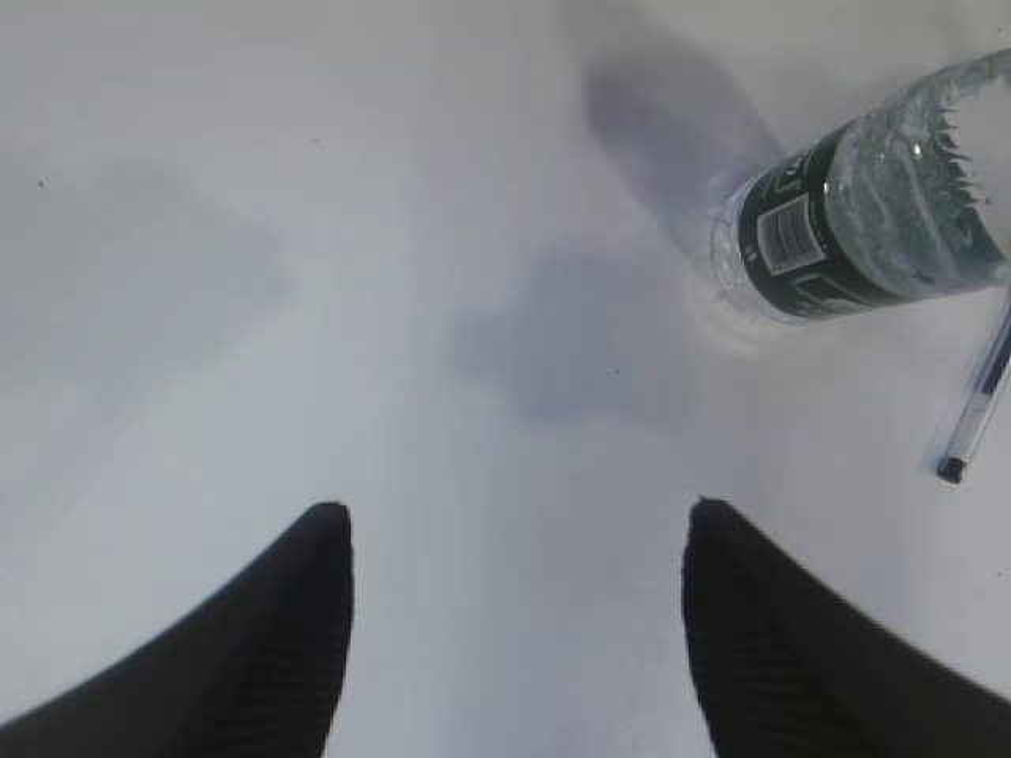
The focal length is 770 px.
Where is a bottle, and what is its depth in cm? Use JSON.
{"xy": [890, 213], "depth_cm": 20.1}
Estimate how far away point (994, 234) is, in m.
0.18
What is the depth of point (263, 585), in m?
0.09
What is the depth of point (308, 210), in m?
0.27
